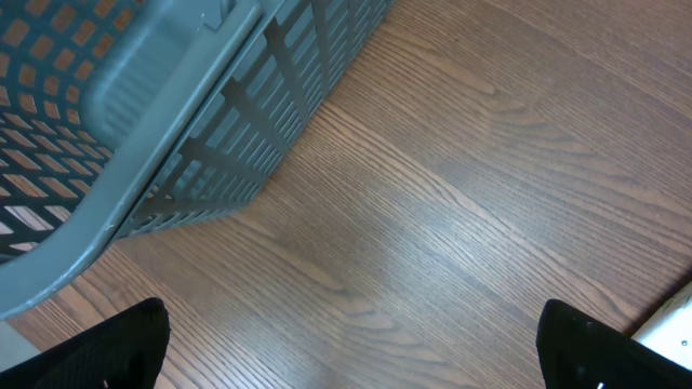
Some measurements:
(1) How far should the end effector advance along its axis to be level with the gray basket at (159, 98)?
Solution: 0.072 meters
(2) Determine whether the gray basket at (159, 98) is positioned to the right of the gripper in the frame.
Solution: No
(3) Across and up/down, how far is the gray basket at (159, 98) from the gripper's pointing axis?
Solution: 0.075 meters to the left; 0.046 meters up
